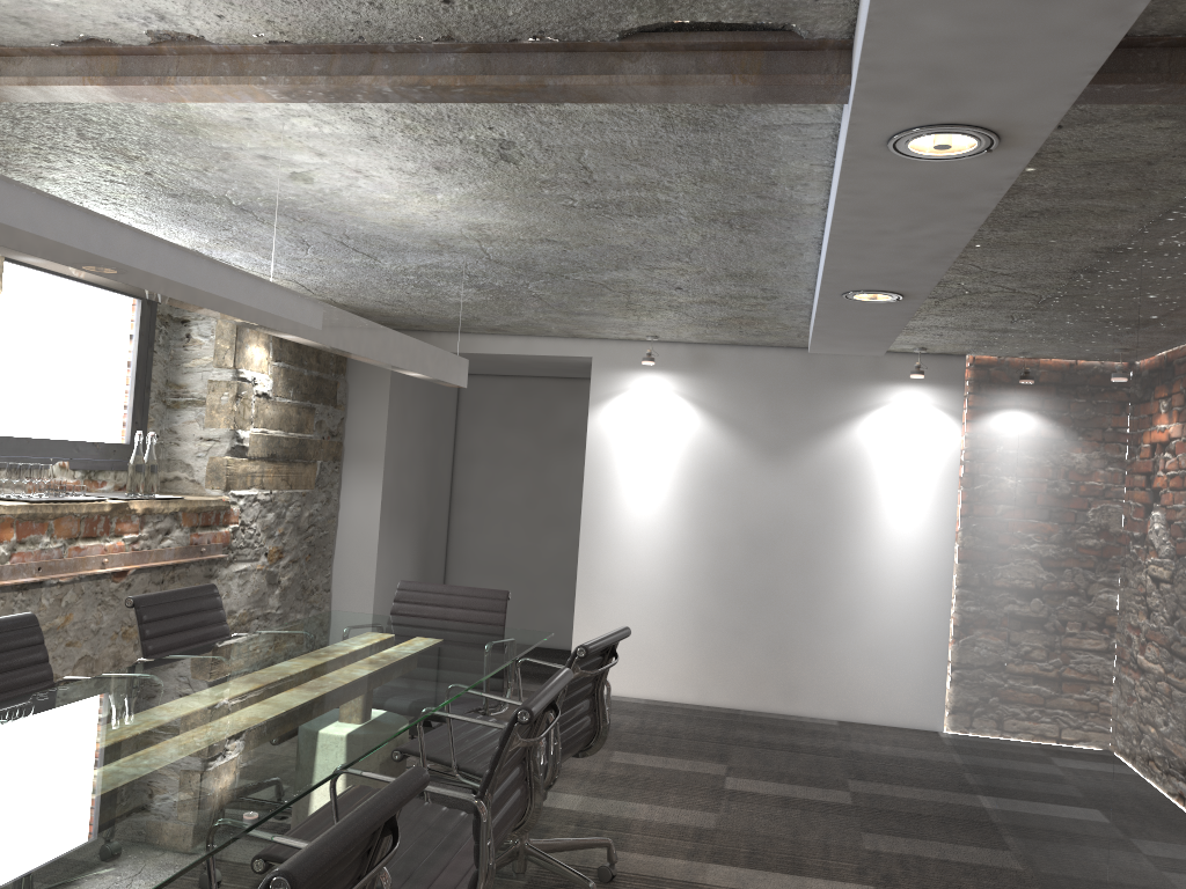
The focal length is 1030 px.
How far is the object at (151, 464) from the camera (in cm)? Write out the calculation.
Edges: (151, 431), (151, 497)
Actual size ≈ 30.0 cm
Apparent size = 497 − 431 = 66 px
Distance = focal length × actual size ÷ apparent size = 1030 × 30.0 ÷ 66 = 468.2 cm
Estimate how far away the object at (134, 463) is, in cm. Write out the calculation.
Edges: (139, 430), (134, 497)
Actual size ≈ 30.0 cm
Apparent size = √((139 − 134)² + (497 − 430)²) = 67 px
Distance = focal length × actual size ÷ apparent size = 1030 × 30.0 ÷ 67 = 461.2 cm
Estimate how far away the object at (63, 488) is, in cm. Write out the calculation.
Edges: (34, 494), (86, 494)
Actual size ≈ 21.3 cm
Apparent size = 86 − 34 = 52 px
Distance = focal length × actual size ÷ apparent size = 1030 × 21.3 ÷ 52 = 421.9 cm
